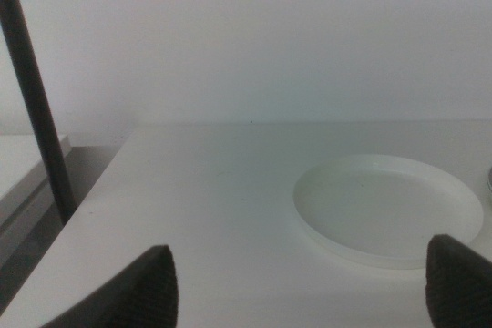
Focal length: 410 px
Question: how far is the white bowl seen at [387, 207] off the gripper centerline, left or right?
[1] 4 inches left
[2] 4 inches right
Answer: [2] 4 inches right

Question: By how much, and which way, is the dark post off to the side of the gripper?
[1] 10 inches left
[2] 10 inches right
Answer: [1] 10 inches left

Question: Along the gripper's axis, how far is the dark post ahead of the jaws?
[1] 16 inches
[2] 11 inches
[3] 8 inches
Answer: [2] 11 inches

Question: Please estimate how far the white bowl lies ahead of the gripper tips along its pointing axis.
[1] 11 inches
[2] 4 inches
[3] 17 inches
[4] 7 inches
Answer: [1] 11 inches

